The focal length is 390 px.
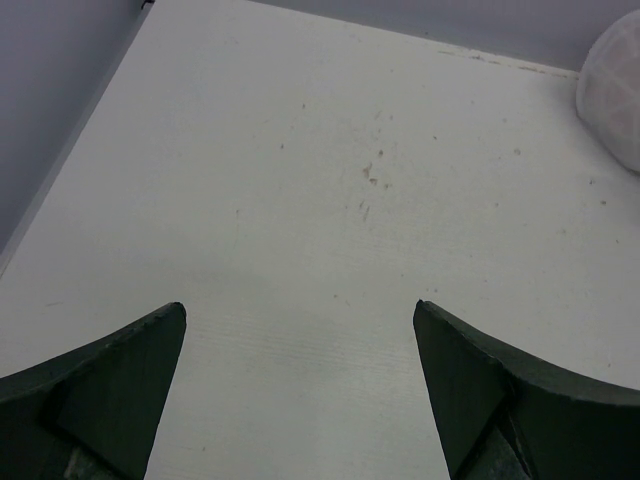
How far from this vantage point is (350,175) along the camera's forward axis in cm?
40.8

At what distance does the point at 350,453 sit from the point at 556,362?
20.2cm

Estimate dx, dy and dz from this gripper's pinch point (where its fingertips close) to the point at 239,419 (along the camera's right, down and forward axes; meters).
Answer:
(-0.059, 0.112, 0.152)

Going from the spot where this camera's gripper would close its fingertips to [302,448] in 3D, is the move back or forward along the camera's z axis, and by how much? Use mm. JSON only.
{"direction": "forward", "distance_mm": 148}

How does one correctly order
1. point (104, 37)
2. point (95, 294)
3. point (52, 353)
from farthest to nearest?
point (104, 37) > point (95, 294) > point (52, 353)

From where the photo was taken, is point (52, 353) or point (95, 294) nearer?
point (52, 353)

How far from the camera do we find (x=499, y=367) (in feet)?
0.277

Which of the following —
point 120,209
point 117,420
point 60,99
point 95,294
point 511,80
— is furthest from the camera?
point 511,80

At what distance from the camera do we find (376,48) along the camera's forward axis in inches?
19.50

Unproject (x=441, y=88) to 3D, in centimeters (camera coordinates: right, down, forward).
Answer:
(14.2, -19.0, 47.7)

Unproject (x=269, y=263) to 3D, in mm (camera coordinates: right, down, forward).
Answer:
(-52, 19, 357)

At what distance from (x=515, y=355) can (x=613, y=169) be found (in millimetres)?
480

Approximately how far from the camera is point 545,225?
1.342 feet

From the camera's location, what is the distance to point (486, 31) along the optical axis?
1.729ft

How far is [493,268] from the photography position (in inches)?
14.98

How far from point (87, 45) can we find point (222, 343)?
0.373 metres

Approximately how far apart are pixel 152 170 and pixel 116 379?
1.088 feet

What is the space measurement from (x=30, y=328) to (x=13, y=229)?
10.0 cm

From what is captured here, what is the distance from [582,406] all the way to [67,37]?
0.527 metres

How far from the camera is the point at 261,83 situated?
44.9 centimetres

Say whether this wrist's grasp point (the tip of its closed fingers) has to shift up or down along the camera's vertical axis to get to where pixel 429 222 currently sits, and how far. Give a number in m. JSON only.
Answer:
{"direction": "up", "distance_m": 0.045}

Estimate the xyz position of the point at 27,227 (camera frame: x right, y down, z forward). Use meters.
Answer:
(-0.270, -0.014, 0.348)

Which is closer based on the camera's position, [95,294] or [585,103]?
[95,294]

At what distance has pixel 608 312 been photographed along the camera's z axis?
1.227 ft

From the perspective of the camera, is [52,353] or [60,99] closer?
[52,353]

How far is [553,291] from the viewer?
377mm

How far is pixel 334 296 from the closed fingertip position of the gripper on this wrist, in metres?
0.204
